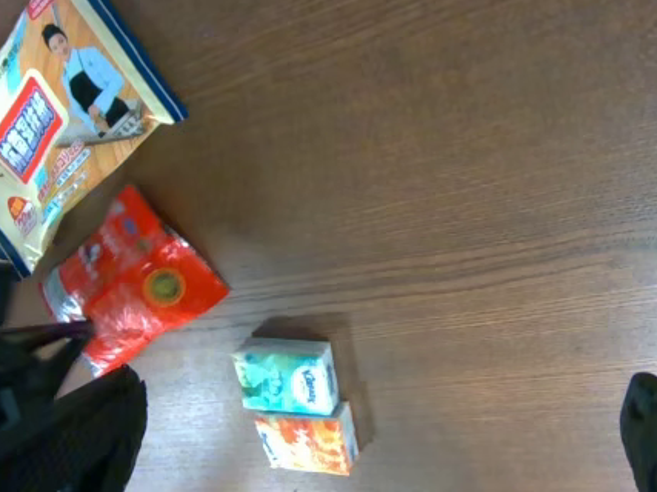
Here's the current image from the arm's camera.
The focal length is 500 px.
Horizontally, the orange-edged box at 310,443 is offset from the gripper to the left.
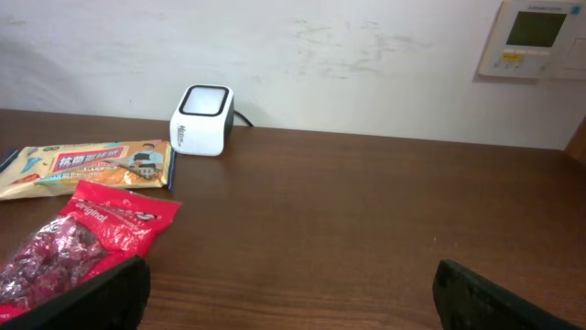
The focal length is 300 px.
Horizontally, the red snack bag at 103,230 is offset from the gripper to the left.
